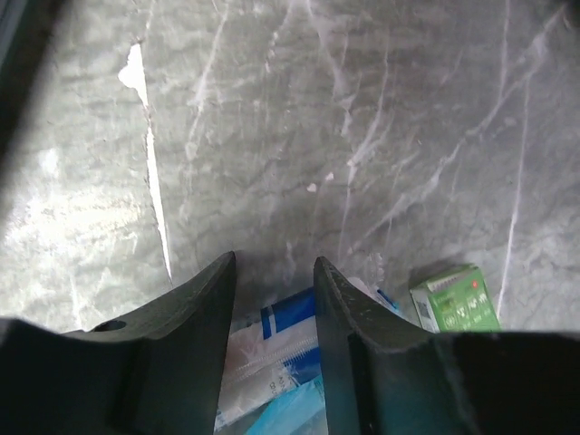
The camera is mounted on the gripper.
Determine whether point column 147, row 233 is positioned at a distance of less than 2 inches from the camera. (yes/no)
no
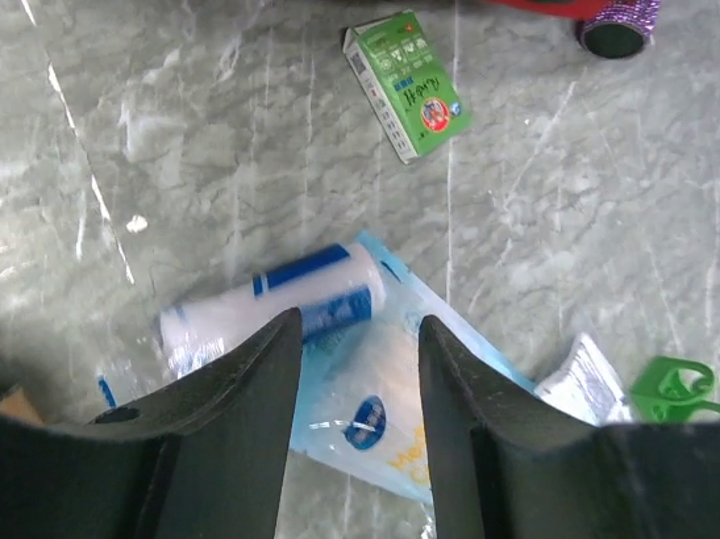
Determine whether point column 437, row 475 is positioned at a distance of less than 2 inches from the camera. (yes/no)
no
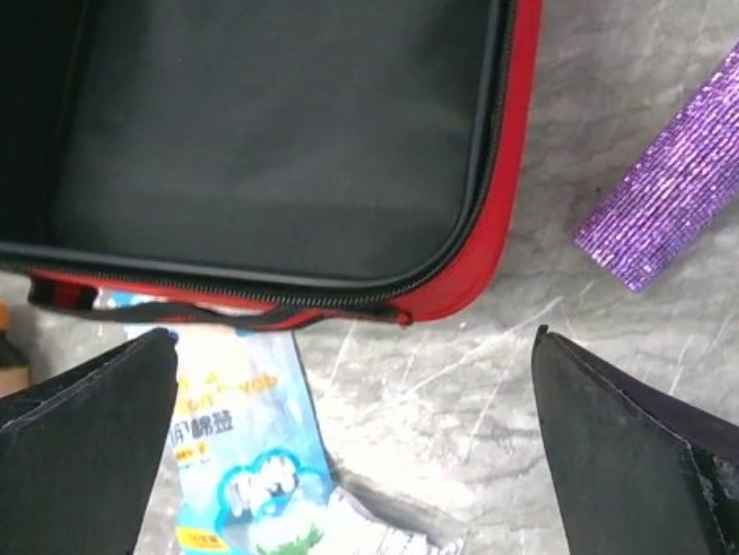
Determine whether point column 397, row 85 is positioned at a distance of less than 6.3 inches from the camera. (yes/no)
no
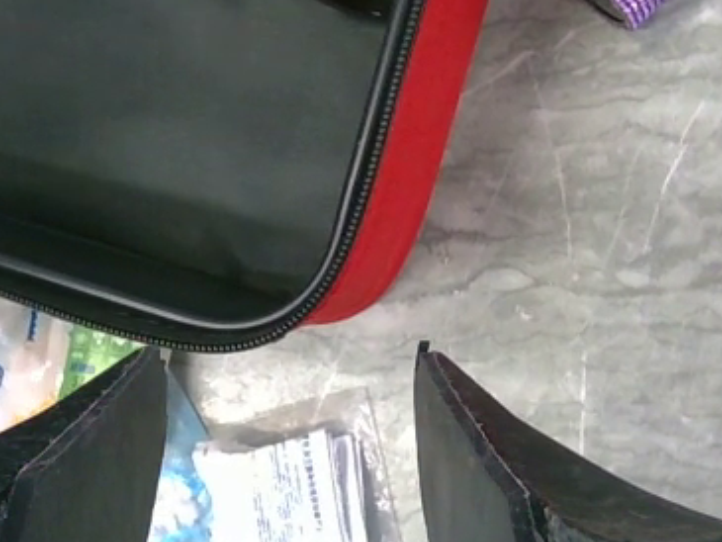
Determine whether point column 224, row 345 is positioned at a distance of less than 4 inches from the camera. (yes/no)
no
